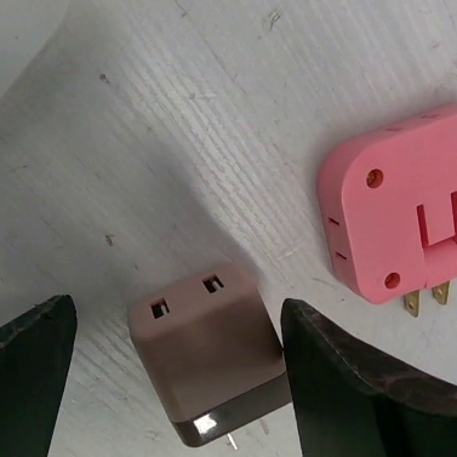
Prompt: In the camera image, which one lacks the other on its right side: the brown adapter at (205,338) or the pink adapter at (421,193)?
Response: the pink adapter

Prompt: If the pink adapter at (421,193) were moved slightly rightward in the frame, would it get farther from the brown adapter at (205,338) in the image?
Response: yes

